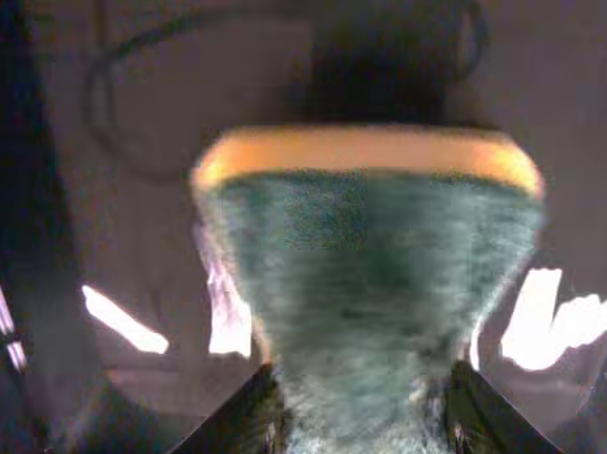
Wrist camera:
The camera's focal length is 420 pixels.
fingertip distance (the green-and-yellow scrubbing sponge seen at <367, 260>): 4 cm
